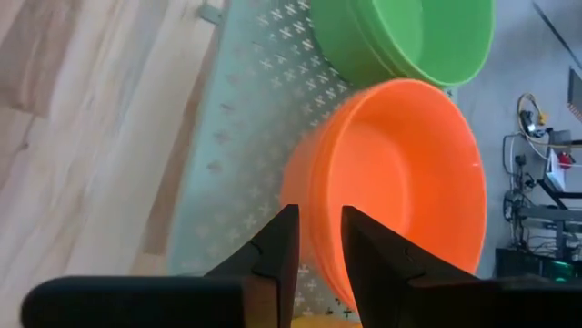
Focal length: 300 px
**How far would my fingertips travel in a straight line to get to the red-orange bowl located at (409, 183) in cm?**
About 11.5 centimeters straight-line.

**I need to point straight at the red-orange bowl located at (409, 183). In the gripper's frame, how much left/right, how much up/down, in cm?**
You'd move 6.8 centimeters to the right and 2.5 centimeters down.

